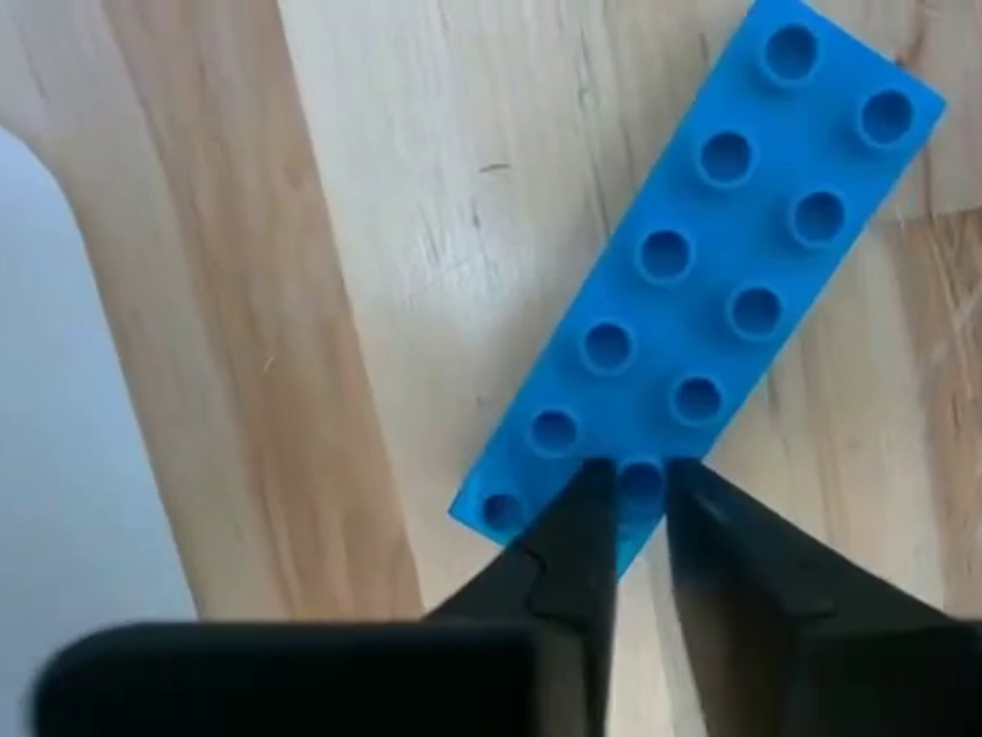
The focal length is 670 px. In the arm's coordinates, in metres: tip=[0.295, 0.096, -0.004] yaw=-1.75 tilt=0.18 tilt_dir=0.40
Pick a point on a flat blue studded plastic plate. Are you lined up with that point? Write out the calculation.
Flat blue studded plastic plate: pixel (702, 328)
Spot straight below the gripper: (649, 472)
Error right in the image ≈ 0.007 m
Error up in the image ≈ 0.028 m
Image right, in the arm's axes = (cos(yaw), sin(yaw)) = (cos(-1.75), sin(-1.75)) = (-0.178, -0.984)
Image up, in the arm's axes = (-sin(yaw), cos(yaw)) = (0.984, -0.178)
Move = error right × image right + error up × image up = 0.007 × (-0.178, -0.984) + 0.028 × (0.984, -0.178) = (0.026, -0.012) m
New position = tip + move = (0.295, 0.096) + (0.026, -0.012) = (0.321, 0.084) m
Distance to move = √(0.026² + (-0.012)²) = 0.029 m
Lined up (within 0.02 m)? 0.029 ≥ 0.02, so no
